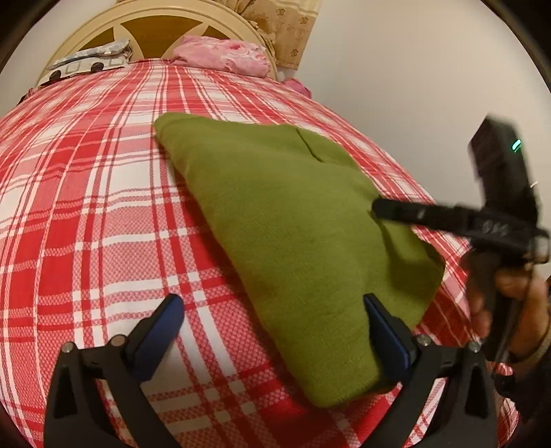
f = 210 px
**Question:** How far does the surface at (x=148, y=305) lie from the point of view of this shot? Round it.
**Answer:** Roughly 4 in.

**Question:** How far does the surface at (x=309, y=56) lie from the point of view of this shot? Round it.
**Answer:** Roughly 52 in.

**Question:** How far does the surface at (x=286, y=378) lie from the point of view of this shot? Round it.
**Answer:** Roughly 4 in.

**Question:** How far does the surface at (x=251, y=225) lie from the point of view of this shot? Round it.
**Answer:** Roughly 5 in.

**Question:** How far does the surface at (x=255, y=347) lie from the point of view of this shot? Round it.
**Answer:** Roughly 4 in.

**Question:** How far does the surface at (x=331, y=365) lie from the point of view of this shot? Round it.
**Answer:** Roughly 3 in.

